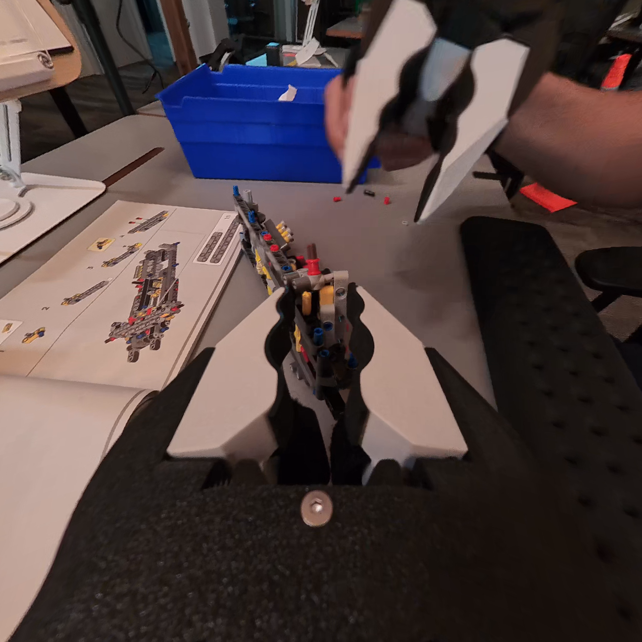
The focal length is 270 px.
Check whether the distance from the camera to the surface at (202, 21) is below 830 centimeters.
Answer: Yes.
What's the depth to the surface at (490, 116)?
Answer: About 13.1 centimeters.
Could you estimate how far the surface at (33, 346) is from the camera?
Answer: About 21.7 centimeters.
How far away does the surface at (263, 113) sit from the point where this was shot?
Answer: About 34.3 centimeters.
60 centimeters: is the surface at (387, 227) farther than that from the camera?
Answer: No.
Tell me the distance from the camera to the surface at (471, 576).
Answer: About 4.2 centimeters.
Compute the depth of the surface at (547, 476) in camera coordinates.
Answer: About 15.7 centimeters.
